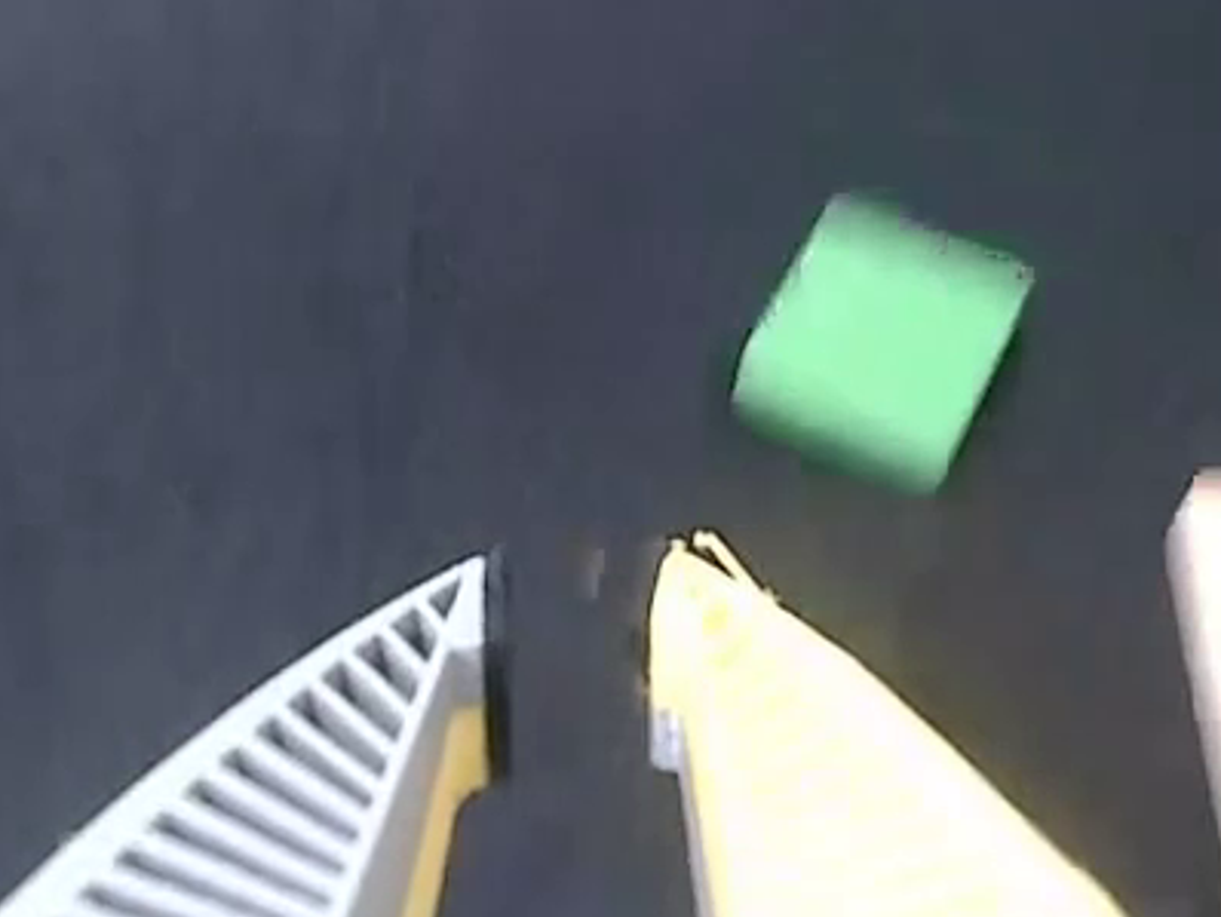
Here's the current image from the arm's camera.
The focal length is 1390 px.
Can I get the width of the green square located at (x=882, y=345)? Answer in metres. 0.036 metres
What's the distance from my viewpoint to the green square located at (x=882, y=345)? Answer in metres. 0.216 metres
